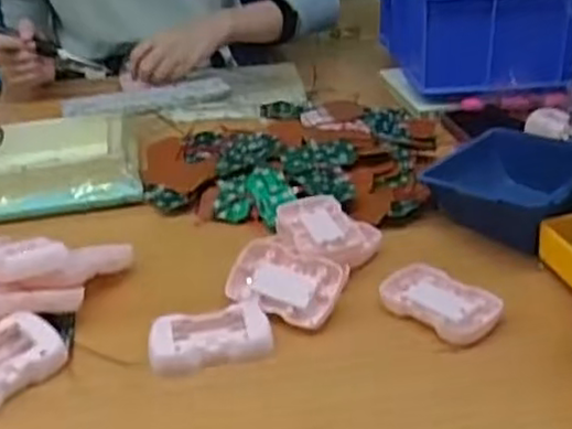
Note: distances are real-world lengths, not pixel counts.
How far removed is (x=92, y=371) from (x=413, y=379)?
0.736ft

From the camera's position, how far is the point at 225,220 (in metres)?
0.711

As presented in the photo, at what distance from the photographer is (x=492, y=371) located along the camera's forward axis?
51.3 cm

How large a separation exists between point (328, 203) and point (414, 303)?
5.62 inches

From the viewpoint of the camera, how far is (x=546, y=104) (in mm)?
851

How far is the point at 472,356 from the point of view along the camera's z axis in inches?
20.72

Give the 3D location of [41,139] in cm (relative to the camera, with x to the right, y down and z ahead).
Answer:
(-26.4, -8.1, 83.8)

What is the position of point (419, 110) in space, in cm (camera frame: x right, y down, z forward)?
(16.0, -12.4, 89.7)

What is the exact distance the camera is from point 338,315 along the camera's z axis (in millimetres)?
571

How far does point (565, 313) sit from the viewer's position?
557 millimetres

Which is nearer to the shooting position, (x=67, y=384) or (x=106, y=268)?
(x=67, y=384)

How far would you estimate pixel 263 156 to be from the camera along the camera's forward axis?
748 mm

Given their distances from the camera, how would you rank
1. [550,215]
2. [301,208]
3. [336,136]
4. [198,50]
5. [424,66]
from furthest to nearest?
[198,50] > [424,66] > [336,136] > [301,208] > [550,215]

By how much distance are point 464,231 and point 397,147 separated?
14.9 centimetres

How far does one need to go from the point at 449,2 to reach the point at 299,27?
0.315 meters

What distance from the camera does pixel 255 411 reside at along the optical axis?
0.497m

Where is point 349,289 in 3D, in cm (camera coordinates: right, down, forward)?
(5.1, 5.9, 59.5)

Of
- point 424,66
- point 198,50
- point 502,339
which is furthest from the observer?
point 198,50

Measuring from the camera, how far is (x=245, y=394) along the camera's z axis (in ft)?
1.678

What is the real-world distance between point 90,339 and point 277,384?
0.148 meters

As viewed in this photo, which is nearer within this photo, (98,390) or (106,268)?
(98,390)

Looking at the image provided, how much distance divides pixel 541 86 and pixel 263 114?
0.332 meters

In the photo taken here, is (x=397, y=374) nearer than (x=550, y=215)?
Yes
